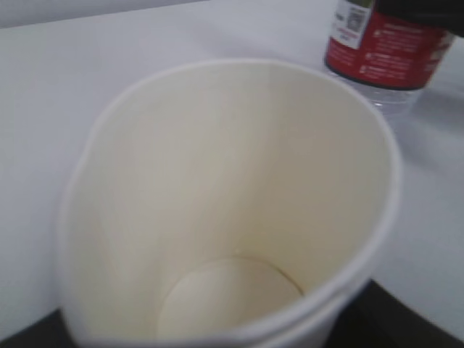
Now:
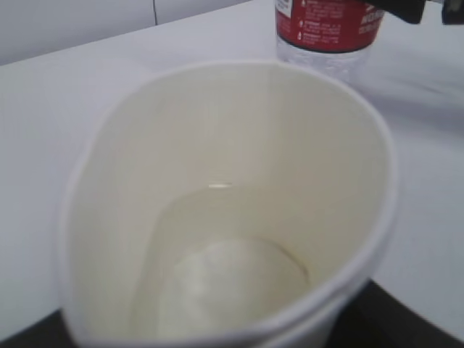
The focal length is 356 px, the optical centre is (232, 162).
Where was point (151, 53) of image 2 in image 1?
[225, 22]
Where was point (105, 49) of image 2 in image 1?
[181, 14]
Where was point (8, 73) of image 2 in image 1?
[96, 25]
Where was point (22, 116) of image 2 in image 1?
[119, 63]
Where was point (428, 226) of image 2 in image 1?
out of view
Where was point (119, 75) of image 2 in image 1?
[199, 38]
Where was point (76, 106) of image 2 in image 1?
[166, 60]
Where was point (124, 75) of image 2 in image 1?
[204, 39]
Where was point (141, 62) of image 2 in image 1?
[218, 29]
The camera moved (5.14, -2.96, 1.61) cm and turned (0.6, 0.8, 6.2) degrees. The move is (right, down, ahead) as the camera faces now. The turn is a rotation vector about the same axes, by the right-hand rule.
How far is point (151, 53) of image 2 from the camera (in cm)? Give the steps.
In image 1: (225, 22)
Lens distortion: small
Without the rotation = (225, 22) rotated by (-0.6, -0.8, -6.2) degrees = (205, 28)
Shift in x = 205 − 151 = 54 px
Pixels from centre = 205 − 232 = -27 px
Depth = (focal length × move right − pixels from centre × move ahead) / shift = (356 × 5.14 − (-27) × 1.61) / 54 = (1829.84 − (-43.47)) / 54 = 1873.31 / 54 = 34.7 cm
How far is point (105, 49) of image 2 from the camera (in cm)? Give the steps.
In image 1: (181, 14)
Lens distortion: small
Without the rotation = (181, 14) rotated by (-0.6, -0.8, -6.2) degrees = (161, 25)
Shift in x = 161 − 105 = 56 px
Pixels from centre = 161 − 232 = -71 px
Depth = (focal length × move right − pixels from centre × move ahead) / shift = (356 × 5.14 − (-71) × 1.61) / 56 = (1829.84 − (-114.31)) / 56 = 1944.15 / 56 = 34.7 cm
